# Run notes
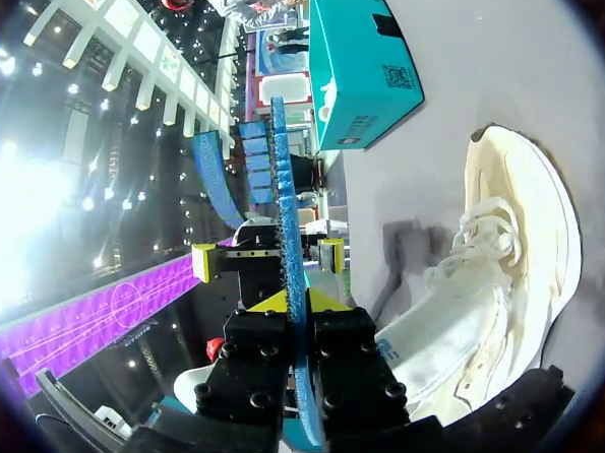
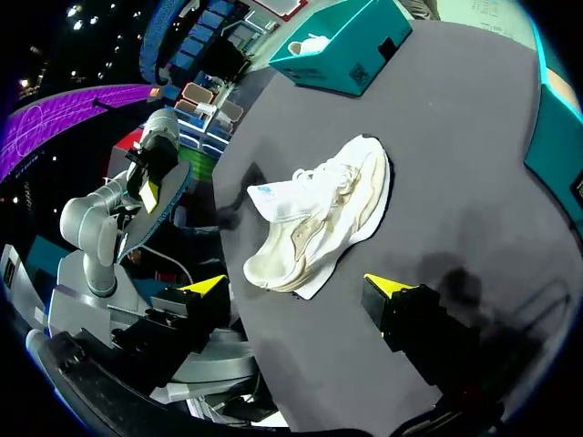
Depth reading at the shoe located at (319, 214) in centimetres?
23 cm
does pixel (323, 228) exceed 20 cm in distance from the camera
Yes
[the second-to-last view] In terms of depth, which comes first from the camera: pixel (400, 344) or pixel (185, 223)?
Pixel (400, 344)
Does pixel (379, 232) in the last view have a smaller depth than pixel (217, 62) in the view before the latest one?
Yes
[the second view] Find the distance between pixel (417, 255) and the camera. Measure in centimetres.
21 cm
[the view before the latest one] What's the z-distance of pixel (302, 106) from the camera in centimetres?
661 cm
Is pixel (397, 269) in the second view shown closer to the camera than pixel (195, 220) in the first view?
Yes
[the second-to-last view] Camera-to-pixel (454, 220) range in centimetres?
23 cm
